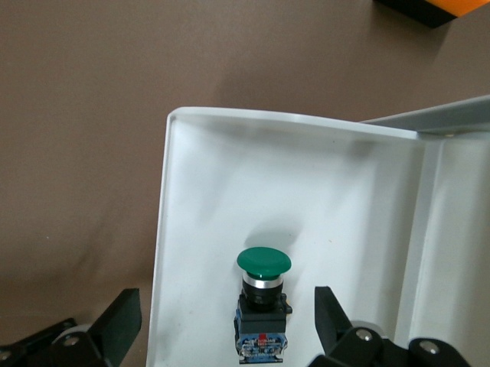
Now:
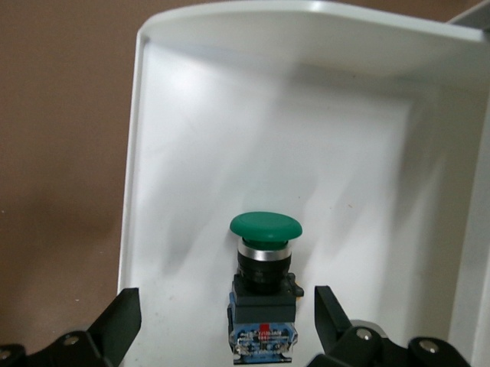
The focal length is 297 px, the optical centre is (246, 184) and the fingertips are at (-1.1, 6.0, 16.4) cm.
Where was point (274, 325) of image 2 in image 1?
[270, 334]
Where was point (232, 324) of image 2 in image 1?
[238, 333]
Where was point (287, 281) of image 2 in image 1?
[280, 301]
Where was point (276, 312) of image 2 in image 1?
[271, 325]
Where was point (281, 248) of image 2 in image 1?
[275, 279]
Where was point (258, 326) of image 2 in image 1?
[258, 335]
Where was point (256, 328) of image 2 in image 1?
[256, 337]
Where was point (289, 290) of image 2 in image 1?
[281, 308]
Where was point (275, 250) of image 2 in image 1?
[270, 280]
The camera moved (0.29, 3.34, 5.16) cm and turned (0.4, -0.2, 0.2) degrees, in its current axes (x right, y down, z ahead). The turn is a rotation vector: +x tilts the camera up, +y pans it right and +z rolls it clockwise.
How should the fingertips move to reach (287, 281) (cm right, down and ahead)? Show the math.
In image 1: (280, 301)
Lens distortion: small
With the camera's turn undone = (280, 301) rotated by (-0.4, 0.2, -0.2) degrees = (282, 303)
Disparity in y = 303 - 281 = 22 px
Pixels from centre = 303 - 184 = 119 px
Depth = (focal length × move down - pixels from centre × move ahead) / disparity = (297 × 3.34 - 119 × 5.16) / 22 = (991.98 - 614.04) / 22 = 377.94 / 22 = 17.2 cm
Right of the camera = (x - centre x) × depth / focal length = (287 - 246) × 17.2 / 297 = 2.4 cm
Down from the camera = (y - centre y) × depth / focal length = (281 - 184) × 17.2 / 297 = 5.6 cm
From the fingertips = (right, down, depth) - fingertips = (2.4, 5.6, 17.2) - (-1.1, 6.0, 16.4) = (3.5, -0.4, 0.8) cm
Would closing now pinch that exact spot? maybe
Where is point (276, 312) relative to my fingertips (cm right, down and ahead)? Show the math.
In image 1: (271, 325)
Lens distortion: small
With the camera's turn undone = (271, 325) rotated by (-0.4, 0.2, -0.2) degrees = (273, 328)
Disparity in y = 328 - 312 = 16 px
Pixels from centre = 328 - 184 = 144 px
Depth = (focal length × move down - pixels from centre × move ahead) / disparity = (297 × 3.34 - 144 × 5.16) / 16 = (991.98 - 743.04) / 16 = 248.94 / 16 = 15.6 cm
Right of the camera = (x - centre x) × depth / focal length = (276 - 246) × 15.6 / 297 = 1.6 cm
Down from the camera = (y - centre y) × depth / focal length = (312 - 184) × 15.6 / 297 = 6.7 cm
From the fingertips = (right, down, depth) - fingertips = (1.6, 6.7, 15.6) - (-1.1, 6.0, 16.4) = (2.7, 0.7, -0.8) cm
Would closing now pinch that exact spot? maybe
